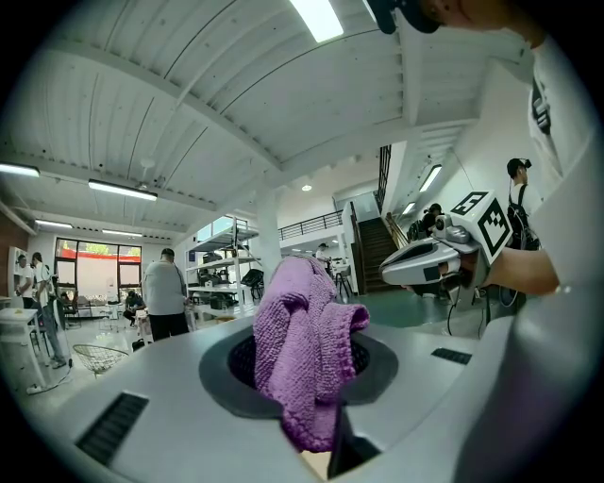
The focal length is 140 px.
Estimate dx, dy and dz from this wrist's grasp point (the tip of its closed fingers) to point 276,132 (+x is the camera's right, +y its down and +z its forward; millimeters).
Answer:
(-276, -1430, 1416)

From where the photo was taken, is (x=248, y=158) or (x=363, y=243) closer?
(x=248, y=158)

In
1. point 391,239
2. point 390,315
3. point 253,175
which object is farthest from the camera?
point 391,239

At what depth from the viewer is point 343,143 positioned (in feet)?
5.51

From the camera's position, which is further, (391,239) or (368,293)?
(391,239)

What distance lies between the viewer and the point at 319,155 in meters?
1.83

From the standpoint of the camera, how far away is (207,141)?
1.38m

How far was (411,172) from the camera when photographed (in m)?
2.59

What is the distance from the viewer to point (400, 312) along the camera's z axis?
171.4 centimetres

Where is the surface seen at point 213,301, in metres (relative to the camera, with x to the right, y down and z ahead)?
(-1.447, 1.030, 2.124)

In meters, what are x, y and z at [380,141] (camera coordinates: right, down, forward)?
(1.082, -1.321, 1.481)

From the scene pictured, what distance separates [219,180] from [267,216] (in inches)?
45.25

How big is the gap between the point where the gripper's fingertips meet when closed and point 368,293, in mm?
3648

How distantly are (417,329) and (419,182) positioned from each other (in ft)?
12.29

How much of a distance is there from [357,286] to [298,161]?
297.2cm

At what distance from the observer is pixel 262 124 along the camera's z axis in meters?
1.38

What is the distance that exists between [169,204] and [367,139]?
387.7 cm

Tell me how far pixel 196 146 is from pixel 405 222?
7435 mm

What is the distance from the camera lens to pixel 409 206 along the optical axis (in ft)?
13.05

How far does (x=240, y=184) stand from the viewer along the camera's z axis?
247.6 centimetres

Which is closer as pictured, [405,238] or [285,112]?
[285,112]

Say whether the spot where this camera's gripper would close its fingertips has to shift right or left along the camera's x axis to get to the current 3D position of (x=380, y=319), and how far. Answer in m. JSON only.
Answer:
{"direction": "right", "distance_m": 1.173}

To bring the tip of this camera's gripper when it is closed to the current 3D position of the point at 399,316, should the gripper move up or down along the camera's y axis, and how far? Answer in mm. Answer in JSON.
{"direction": "down", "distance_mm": 1004}

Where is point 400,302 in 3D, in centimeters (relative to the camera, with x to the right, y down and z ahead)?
(181.2, 108.2, 208.8)

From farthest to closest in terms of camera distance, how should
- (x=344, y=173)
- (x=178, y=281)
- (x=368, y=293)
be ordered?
1. (x=344, y=173)
2. (x=368, y=293)
3. (x=178, y=281)

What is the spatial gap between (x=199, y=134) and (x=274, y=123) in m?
0.91

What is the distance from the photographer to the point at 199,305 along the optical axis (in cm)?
240.1
